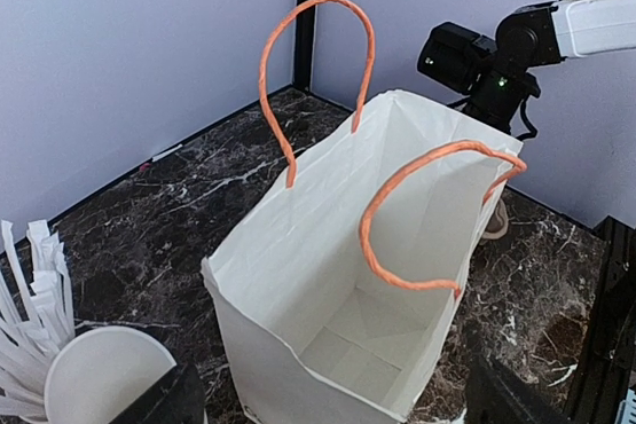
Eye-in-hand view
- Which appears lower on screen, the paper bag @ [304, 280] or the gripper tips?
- The gripper tips
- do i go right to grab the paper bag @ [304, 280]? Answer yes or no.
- No
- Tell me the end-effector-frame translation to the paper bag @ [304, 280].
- 0.022 m to the left / 0.116 m down / 0.188 m forward
